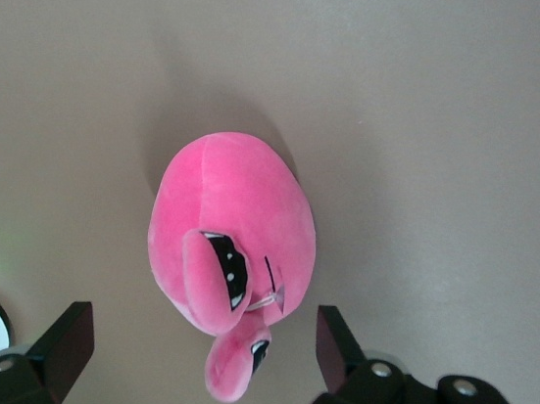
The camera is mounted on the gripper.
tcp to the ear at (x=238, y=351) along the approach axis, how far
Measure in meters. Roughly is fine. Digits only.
0.08
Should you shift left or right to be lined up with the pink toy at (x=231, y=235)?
right
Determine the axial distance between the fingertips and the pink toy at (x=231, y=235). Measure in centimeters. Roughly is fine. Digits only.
10
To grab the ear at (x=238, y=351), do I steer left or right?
right
